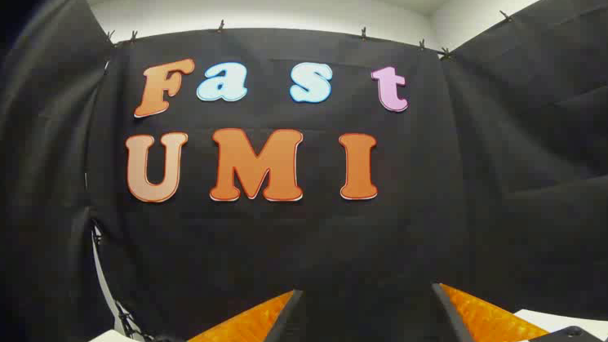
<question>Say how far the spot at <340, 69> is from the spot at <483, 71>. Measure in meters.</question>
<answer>0.85</answer>
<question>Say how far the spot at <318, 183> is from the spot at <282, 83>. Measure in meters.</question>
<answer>0.62</answer>
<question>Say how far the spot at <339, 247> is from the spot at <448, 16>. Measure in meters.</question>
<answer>2.85</answer>
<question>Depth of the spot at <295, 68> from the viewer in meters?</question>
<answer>1.37</answer>
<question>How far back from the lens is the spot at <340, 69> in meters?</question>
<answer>1.41</answer>
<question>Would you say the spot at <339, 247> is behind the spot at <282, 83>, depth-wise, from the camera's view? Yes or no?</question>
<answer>no</answer>
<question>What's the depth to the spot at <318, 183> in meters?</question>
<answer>1.20</answer>
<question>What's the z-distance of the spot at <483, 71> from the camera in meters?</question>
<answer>1.21</answer>
